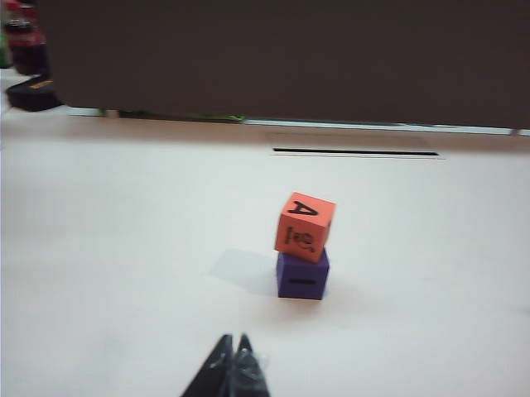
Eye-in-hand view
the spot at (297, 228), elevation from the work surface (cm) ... 8.7
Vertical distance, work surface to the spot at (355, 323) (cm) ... 0.0
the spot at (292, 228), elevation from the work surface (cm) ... 8.5
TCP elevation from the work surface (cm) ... 23.5
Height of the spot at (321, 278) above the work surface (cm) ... 3.4
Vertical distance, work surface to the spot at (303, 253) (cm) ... 5.8
